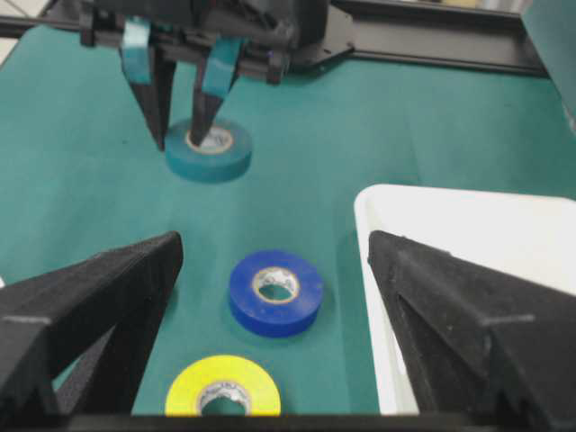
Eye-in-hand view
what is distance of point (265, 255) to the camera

18.3 inches

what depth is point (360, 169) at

23.0 inches

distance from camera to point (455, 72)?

29.5 inches

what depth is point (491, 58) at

30.5 inches

